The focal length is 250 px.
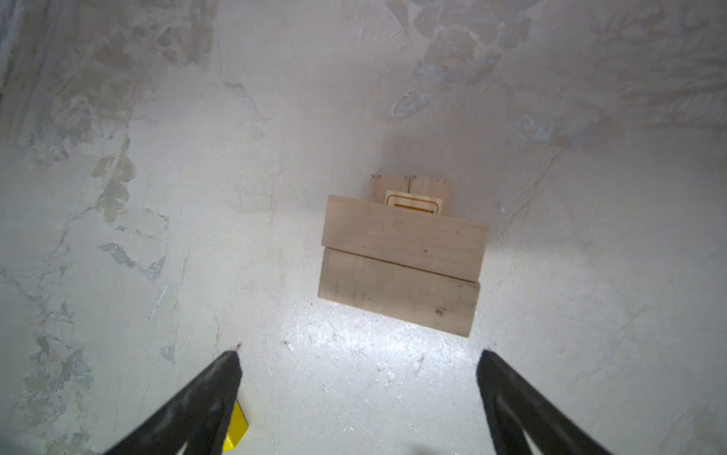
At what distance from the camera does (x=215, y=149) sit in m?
0.201

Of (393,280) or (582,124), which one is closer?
(393,280)

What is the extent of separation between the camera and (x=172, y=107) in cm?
20.6

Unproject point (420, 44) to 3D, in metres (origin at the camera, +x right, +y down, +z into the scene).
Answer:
(0.039, -0.108, 0.165)

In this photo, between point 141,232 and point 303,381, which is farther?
point 141,232

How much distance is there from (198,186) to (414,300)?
0.188 m

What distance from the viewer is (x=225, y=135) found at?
198 mm

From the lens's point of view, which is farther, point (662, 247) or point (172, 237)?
point (172, 237)

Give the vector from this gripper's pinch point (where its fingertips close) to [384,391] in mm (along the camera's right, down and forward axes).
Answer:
(19, 66, 95)

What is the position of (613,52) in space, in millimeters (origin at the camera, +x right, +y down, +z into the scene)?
(144, -91, 145)

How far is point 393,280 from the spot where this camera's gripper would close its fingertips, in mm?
41

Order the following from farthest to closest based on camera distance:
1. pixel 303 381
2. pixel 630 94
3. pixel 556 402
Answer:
pixel 303 381
pixel 556 402
pixel 630 94

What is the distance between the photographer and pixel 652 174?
0.146m

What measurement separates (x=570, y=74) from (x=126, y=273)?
0.364 m

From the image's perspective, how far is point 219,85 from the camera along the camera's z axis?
196 mm

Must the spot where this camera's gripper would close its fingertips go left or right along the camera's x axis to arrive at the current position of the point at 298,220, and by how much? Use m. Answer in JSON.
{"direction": "left", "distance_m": 0.045}

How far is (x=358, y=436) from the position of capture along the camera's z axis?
0.197 meters

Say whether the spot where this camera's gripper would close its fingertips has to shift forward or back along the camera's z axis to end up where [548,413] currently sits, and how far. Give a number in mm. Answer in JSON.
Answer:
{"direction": "back", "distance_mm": 28}

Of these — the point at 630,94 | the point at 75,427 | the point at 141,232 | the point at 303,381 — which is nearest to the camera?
the point at 630,94

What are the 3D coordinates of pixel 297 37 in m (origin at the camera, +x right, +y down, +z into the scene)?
(-0.044, -0.123, 0.181)

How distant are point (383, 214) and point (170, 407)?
0.312ft

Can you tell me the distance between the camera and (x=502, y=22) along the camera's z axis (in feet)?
0.507

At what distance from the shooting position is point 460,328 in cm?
11.7

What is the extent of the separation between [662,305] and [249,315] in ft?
0.899

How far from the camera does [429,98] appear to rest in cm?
16.6

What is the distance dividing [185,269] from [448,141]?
0.744 feet

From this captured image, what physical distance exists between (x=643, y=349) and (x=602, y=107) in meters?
0.137
